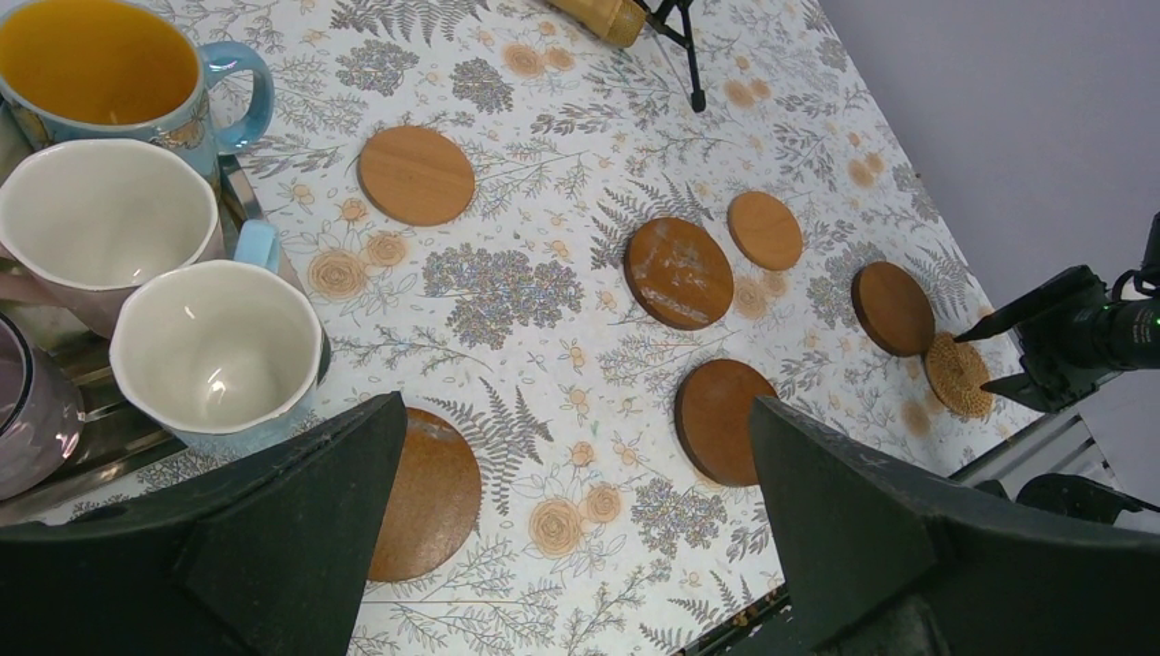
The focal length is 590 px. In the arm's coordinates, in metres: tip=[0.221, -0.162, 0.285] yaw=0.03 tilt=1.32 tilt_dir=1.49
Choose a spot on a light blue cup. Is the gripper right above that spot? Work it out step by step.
Light blue cup: at (215, 349)
Spot straight below the gripper: (415, 520)
Error right in the picture ≈ -0.121 m
Error up in the picture ≈ 0.074 m
Picture right, in the arm's axes = (cos(yaw), sin(yaw)) = (cos(0.03), sin(0.03)) = (1.000, 0.030)
Picture up, in the arm's axes = (-sin(yaw), cos(yaw)) = (-0.030, 1.000)
Move = error right × picture right + error up × picture up = -0.121 × (1.000, 0.030) + 0.074 × (-0.030, 1.000) = (-0.123, 0.070) m
Goal = tip + move = (0.221, -0.162) + (-0.123, 0.070) = (0.098, -0.092) m
Distance to move = √((-0.123)² + 0.070²) = 0.142 m
Lined up (within 0.02 m)? 0.142 ≥ 0.02, so no
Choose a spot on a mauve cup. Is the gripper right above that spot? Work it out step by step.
Mauve cup: at (41, 417)
Spot straight below the gripper: (415, 520)
Error right in the picture ≈ -0.185 m
Error up in the picture ≈ 0.033 m
Picture right, in the arm's axes = (cos(yaw), sin(yaw)) = (cos(0.03), sin(0.03)) = (1.000, 0.030)
Picture up, in the arm's axes = (-sin(yaw), cos(yaw)) = (-0.030, 1.000)
Move = error right × picture right + error up × picture up = -0.185 × (1.000, 0.030) + 0.033 × (-0.030, 1.000) = (-0.186, 0.027) m
Goal = tip + move = (0.221, -0.162) + (-0.186, 0.027) = (0.035, -0.135) m
Distance to move = √((-0.186)² + 0.027²) = 0.188 m
Lined up (within 0.02 m)? 0.188 ≥ 0.02, so no
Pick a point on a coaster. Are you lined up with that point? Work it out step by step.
Coaster: at (679, 272)
Spot straight below the gripper: (415, 520)
Error right in the picture ≈ 0.206 m
Error up in the picture ≈ 0.222 m
Picture right, in the arm's axes = (cos(yaw), sin(yaw)) = (cos(0.03), sin(0.03)) = (1.000, 0.030)
Picture up, in the arm's axes = (-sin(yaw), cos(yaw)) = (-0.030, 1.000)
Move = error right × picture right + error up × picture up = 0.206 × (1.000, 0.030) + 0.222 × (-0.030, 1.000) = (0.199, 0.228) m
Goal = tip + move = (0.221, -0.162) + (0.199, 0.228) = (0.420, 0.066) m
Distance to move = √(0.199² + 0.228²) = 0.303 m
Lined up (within 0.02 m)? 0.303 ≥ 0.02, so no
